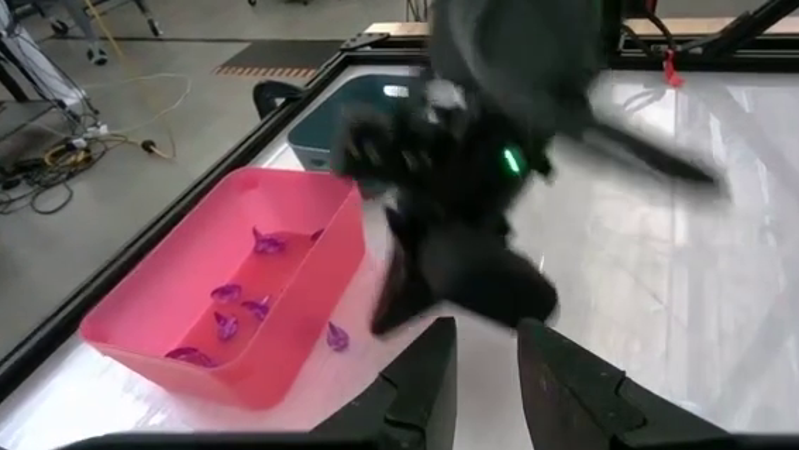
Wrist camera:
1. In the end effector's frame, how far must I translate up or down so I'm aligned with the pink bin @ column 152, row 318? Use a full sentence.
The up/down offset of the pink bin @ column 152, row 318 from the tool axis, in the tool frame, is 97 millimetres down.
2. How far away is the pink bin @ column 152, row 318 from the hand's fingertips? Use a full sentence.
Measured from the fingertips, the pink bin @ column 152, row 318 is 313 millimetres away.
